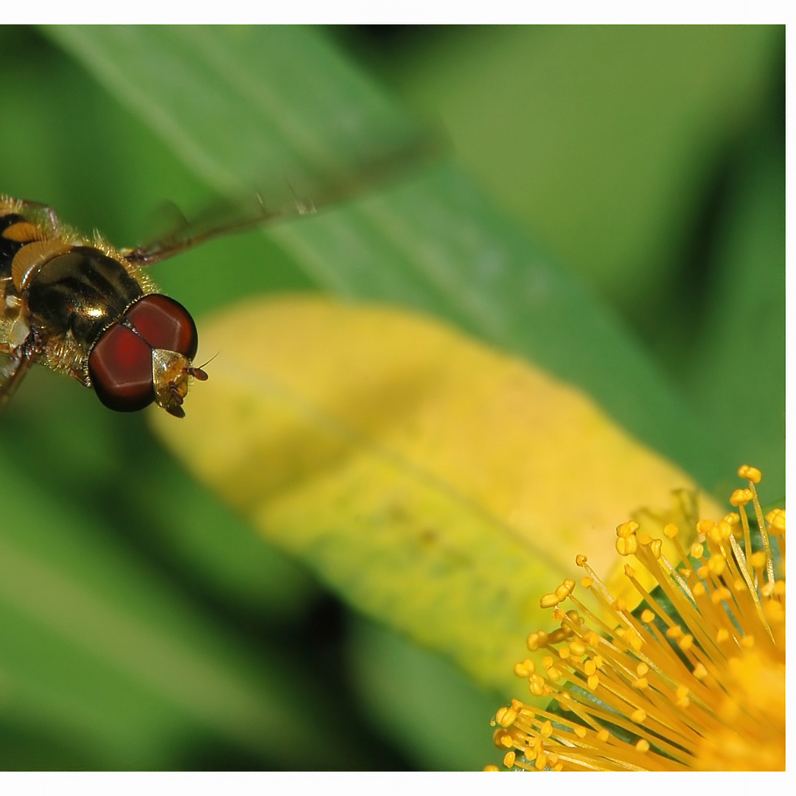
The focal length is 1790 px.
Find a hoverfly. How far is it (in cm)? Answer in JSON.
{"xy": [26, 321], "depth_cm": 4.5}
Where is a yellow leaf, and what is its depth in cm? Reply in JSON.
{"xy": [415, 466], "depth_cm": 4.7}
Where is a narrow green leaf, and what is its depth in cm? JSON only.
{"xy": [394, 228], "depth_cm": 5.3}
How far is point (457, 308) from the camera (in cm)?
5.2
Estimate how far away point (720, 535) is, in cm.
4.4
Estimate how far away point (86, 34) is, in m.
0.051
